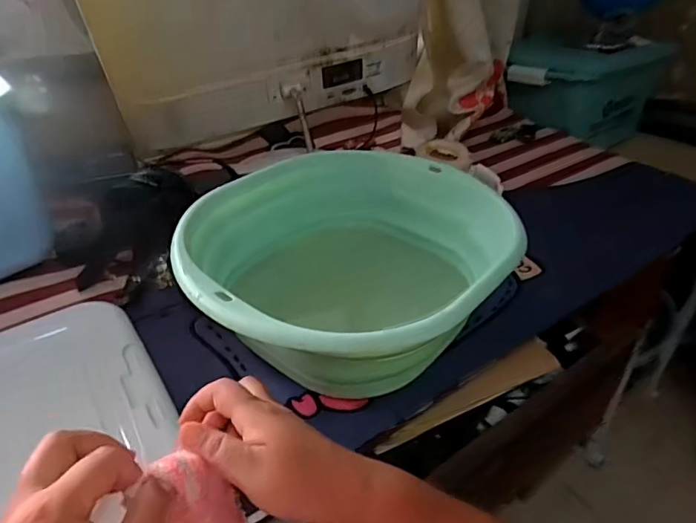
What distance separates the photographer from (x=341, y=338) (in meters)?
0.409

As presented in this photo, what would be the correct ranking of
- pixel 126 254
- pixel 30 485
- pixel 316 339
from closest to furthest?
1. pixel 30 485
2. pixel 316 339
3. pixel 126 254

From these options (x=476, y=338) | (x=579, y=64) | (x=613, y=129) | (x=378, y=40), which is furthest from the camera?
(x=613, y=129)

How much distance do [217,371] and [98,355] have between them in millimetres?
116

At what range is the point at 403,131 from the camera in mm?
957

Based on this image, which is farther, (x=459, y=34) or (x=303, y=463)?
(x=459, y=34)

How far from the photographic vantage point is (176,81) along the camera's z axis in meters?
0.740

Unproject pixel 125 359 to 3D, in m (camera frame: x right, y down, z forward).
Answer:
(-0.220, 0.097, 0.488)

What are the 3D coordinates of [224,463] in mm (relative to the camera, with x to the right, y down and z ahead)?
(-78, 127, 310)

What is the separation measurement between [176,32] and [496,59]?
633 mm

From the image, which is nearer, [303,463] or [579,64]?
[303,463]

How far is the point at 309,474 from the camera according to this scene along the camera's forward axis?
314 millimetres

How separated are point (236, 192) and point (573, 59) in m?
0.724

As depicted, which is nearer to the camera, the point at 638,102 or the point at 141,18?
the point at 141,18

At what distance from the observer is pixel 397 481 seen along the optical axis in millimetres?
327

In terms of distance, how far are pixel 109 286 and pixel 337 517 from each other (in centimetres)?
45.1

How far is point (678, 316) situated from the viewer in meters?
1.216

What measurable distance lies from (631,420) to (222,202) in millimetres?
1198

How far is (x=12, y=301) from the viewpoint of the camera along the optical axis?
0.585 metres

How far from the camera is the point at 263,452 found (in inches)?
12.36

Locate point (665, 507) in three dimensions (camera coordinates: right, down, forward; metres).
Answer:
(0.819, 0.633, 1.267)

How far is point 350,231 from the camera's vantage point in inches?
23.70

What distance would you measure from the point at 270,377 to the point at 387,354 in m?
0.147
